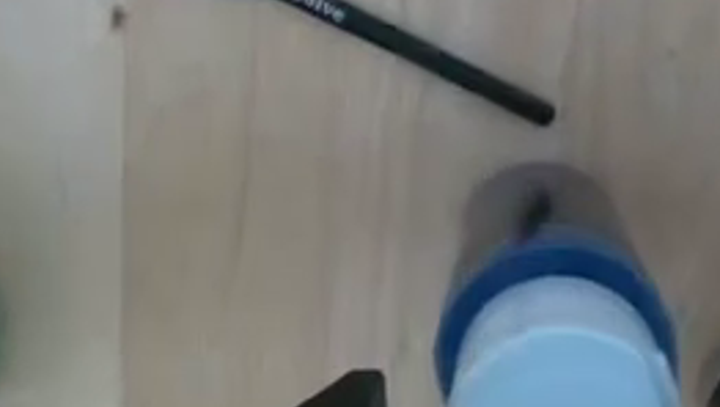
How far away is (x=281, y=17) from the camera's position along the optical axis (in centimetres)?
18.8

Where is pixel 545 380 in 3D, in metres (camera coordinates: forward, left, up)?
(0.095, -0.020, -0.019)

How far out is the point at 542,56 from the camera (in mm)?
182

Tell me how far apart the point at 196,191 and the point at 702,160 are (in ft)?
0.355

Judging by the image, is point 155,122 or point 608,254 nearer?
point 608,254

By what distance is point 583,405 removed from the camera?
0.311ft

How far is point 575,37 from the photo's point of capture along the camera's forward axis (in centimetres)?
18.0

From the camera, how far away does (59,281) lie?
208 mm

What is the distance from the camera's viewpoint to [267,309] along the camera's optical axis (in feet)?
0.664

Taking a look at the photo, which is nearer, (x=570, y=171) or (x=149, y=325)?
(x=570, y=171)

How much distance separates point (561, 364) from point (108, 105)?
0.132m

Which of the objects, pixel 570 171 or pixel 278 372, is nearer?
pixel 570 171

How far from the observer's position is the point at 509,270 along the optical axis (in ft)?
0.373

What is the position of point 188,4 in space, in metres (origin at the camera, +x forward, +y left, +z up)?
(0.190, 0.034, 0.040)

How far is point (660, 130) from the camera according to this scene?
0.593 ft

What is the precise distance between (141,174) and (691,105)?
118 millimetres

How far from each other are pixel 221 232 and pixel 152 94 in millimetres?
32

